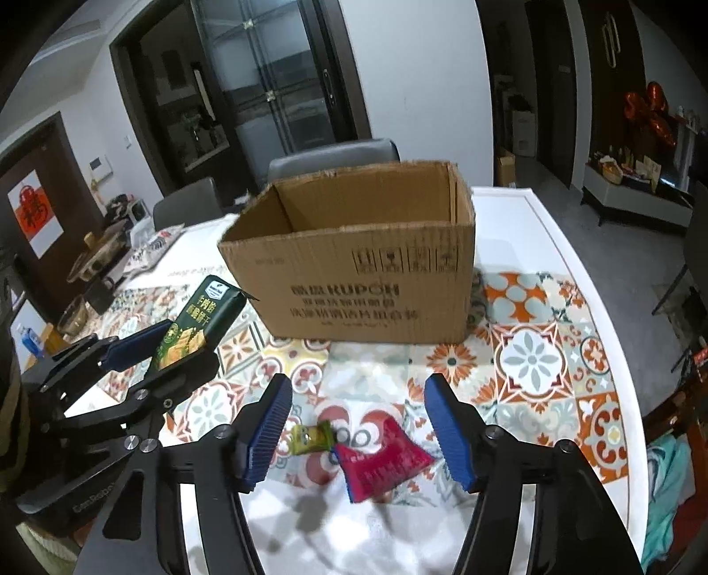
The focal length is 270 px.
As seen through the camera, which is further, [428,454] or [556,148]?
[556,148]

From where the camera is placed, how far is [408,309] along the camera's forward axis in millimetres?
251

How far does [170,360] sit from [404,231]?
17.5 centimetres

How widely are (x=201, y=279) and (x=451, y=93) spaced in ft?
4.07

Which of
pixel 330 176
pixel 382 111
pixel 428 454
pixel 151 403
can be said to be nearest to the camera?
pixel 151 403

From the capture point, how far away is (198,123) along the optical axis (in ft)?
7.15

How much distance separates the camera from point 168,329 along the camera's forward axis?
14.3cm

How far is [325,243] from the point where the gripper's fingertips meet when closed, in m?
0.12

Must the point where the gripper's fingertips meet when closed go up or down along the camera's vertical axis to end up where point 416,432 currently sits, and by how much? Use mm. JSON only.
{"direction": "down", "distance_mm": 82}

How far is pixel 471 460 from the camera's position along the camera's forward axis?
0.221 ft

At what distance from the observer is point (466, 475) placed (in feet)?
0.21

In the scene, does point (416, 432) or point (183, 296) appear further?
point (183, 296)

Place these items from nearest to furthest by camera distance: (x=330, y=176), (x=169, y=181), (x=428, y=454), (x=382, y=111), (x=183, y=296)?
(x=428, y=454)
(x=330, y=176)
(x=183, y=296)
(x=382, y=111)
(x=169, y=181)

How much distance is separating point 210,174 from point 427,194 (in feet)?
7.76

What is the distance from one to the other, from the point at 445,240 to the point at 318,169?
57.2cm

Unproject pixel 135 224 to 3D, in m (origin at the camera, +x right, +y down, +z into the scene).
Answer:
(-1.742, -0.628, 1.532)

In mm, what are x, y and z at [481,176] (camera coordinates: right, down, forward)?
(632, -658, 1182)

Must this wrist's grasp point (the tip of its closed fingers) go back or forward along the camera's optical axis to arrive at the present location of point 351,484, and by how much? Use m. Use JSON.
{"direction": "forward", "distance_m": 0.061}

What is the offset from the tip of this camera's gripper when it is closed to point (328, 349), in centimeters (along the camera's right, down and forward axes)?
(-3.6, 1.6, 18.7)

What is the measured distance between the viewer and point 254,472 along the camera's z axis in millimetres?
69

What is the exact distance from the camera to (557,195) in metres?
1.82

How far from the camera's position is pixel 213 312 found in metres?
0.14

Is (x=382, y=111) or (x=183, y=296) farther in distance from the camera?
(x=382, y=111)

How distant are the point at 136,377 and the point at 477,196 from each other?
0.75 metres

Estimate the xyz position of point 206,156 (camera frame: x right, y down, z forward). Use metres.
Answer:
(-1.388, -1.363, 1.950)

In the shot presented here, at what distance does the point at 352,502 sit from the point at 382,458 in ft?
0.17

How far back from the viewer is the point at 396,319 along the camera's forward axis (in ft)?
0.87
